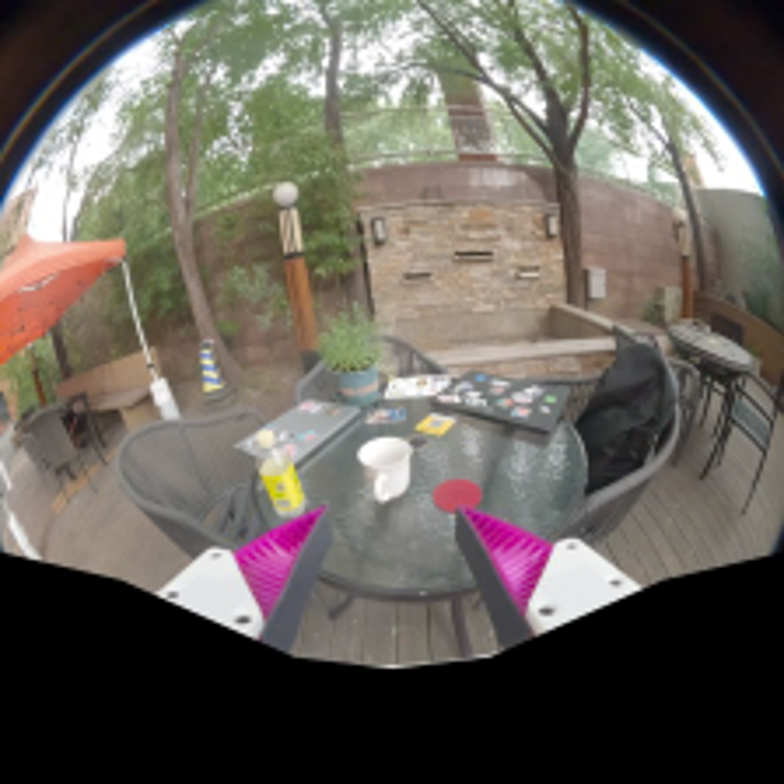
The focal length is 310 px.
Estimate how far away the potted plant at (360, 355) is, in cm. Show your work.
Physical span ≈ 16.8 cm
Endpoints: (332, 369), (379, 347)
Apparent span = √((379 - 332)² + (369 - 347)²) = 52 px
Depth = focal length × physical span / apparent span = 310 × 16.8 / 52 = 100.2 cm
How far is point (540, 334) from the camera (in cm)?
379.5
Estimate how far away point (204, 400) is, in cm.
288.3
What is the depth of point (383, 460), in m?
0.633
